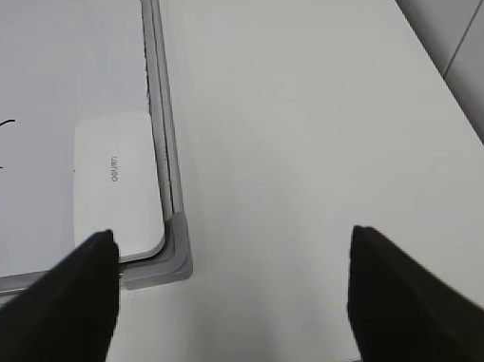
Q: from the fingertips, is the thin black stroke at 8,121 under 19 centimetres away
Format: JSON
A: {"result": false}
